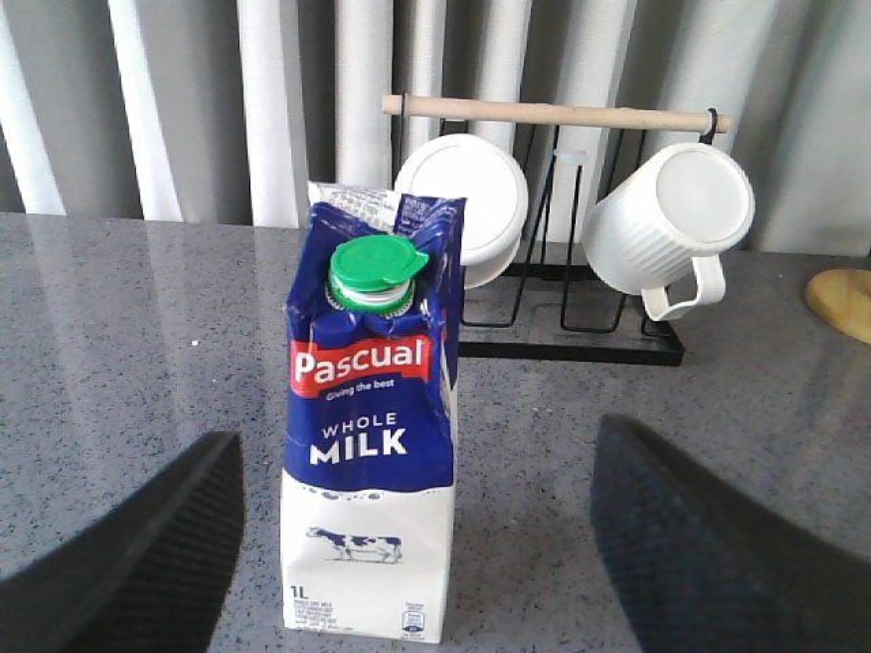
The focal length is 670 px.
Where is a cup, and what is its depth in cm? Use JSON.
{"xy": [663, 227], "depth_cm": 41.6}
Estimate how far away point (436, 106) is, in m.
0.466
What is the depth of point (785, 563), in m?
0.070
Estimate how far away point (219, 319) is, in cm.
52.9
